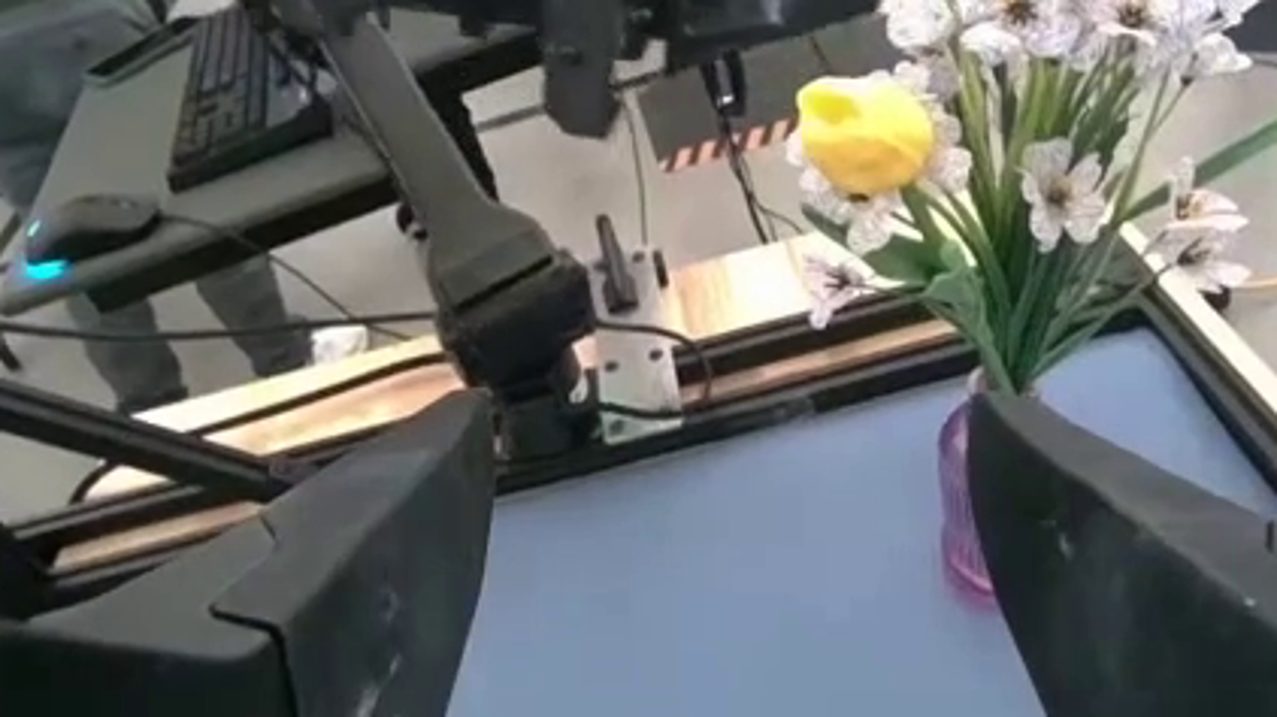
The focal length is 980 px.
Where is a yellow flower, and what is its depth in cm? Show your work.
Position in the image: (863, 116)
Endpoints: (799, 140), (932, 132)
Size in pixels = √((932 − 799)² + (140 − 132)²) = 133 px
Real size ≈ 3.8 cm
Distance = focal length × real size / size in pixels = 980 × 3.8 / 133 = 28.0 cm
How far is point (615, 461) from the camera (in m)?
0.61
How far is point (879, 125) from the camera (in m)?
0.28
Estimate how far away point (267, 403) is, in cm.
72.0
